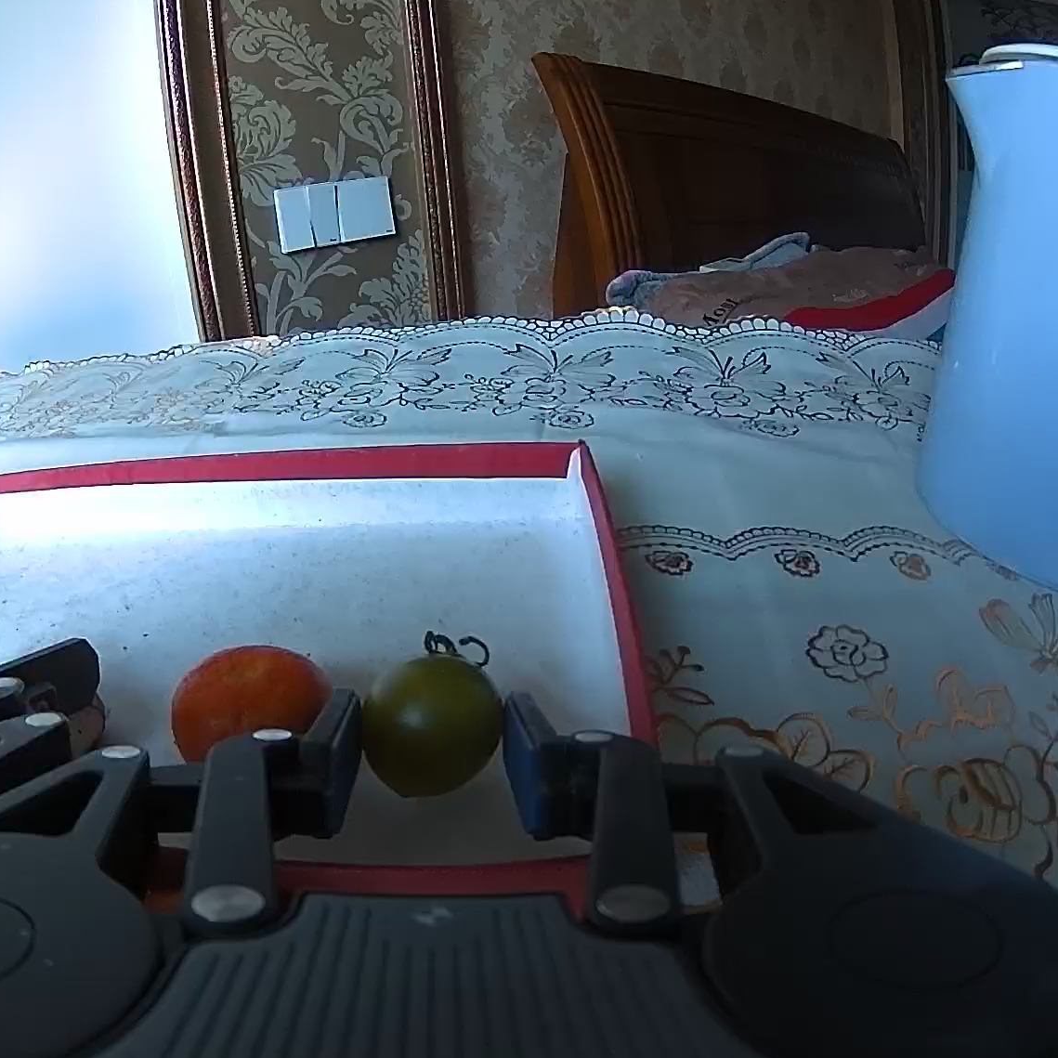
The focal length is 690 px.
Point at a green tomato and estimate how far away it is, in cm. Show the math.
Location: (433, 712)
Edge pixels: (432, 655), (432, 795)
Apparent size = 795 - 655 = 140 px
Physical size ≈ 2.9 cm
Depth = focal length * physical size / apparent size = 690 * 2.9 / 140 = 14.3 cm
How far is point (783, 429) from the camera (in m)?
0.35
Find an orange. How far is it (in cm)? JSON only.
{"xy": [247, 687], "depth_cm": 16.5}
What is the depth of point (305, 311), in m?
0.91
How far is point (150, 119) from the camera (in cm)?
70.8
